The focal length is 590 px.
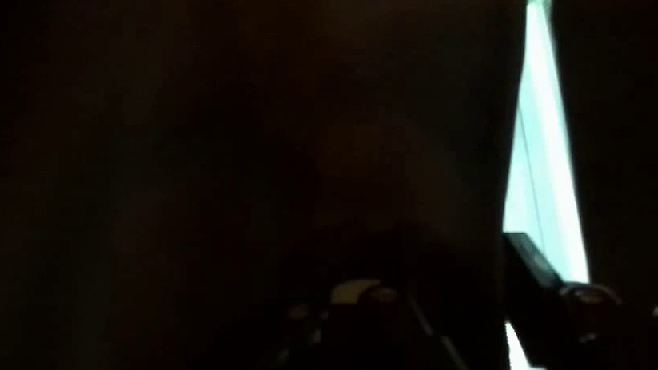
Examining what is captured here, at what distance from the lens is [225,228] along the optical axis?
167 mm

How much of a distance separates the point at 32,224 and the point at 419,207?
10.6cm

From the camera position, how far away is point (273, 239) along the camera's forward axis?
0.165 m

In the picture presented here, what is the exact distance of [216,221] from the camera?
0.168 metres

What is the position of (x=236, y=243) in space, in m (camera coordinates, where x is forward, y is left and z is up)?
(0.166, 0.026, -0.017)

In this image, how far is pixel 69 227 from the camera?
0.164 meters

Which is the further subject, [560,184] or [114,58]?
[560,184]

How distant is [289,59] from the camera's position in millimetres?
170

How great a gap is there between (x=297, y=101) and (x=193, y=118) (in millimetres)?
31

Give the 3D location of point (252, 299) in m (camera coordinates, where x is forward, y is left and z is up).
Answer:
(0.161, 0.021, -0.032)

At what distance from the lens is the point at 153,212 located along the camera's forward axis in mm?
168

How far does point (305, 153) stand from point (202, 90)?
0.036m

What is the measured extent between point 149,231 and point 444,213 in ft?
0.269

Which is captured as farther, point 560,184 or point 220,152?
point 560,184

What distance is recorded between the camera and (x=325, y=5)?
16.7cm

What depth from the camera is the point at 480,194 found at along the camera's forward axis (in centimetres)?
15.6

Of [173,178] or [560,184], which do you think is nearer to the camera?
[173,178]

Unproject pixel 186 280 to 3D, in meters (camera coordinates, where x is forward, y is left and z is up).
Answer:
(0.164, 0.040, -0.027)

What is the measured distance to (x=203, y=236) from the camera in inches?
6.56

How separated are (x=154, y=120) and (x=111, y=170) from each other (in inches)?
0.74

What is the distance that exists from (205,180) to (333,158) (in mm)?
38
